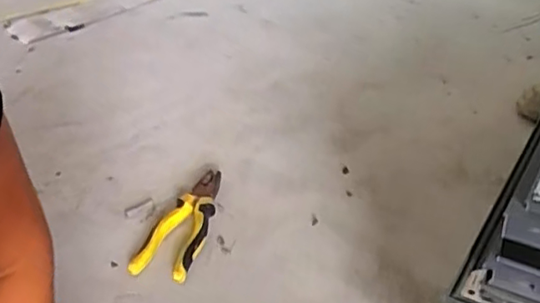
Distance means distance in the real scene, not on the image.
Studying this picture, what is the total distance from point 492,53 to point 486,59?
3.2cm

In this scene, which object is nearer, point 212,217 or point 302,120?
point 212,217

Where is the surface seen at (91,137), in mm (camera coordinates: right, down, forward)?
(-267, -21, 890)

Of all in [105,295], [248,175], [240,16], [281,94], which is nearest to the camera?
[105,295]

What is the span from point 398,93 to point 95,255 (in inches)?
21.93

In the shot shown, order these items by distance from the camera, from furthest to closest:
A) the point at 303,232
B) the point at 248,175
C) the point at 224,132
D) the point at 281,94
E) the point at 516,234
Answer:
1. the point at 281,94
2. the point at 224,132
3. the point at 248,175
4. the point at 303,232
5. the point at 516,234

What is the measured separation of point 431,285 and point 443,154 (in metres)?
0.23

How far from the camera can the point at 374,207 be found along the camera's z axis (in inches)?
29.30

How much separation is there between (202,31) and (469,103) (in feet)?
1.64

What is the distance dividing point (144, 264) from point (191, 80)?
39.9 cm

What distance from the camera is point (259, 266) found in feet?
2.21

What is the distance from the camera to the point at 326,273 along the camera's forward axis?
0.66 m

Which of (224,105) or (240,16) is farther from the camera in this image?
(240,16)

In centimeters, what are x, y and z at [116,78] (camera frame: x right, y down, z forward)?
(-26.0, -12.3, 101.1)

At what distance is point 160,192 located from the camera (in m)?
0.79

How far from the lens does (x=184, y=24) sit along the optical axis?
1181 millimetres

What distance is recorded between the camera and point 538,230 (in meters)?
0.38

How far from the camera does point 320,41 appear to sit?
1142 millimetres

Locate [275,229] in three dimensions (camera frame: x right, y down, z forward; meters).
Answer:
(0.006, 0.093, 0.722)

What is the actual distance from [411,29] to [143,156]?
62.2 centimetres

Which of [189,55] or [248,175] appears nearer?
[248,175]

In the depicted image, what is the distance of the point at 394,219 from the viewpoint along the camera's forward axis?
723 mm

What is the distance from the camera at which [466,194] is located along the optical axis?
0.76 meters
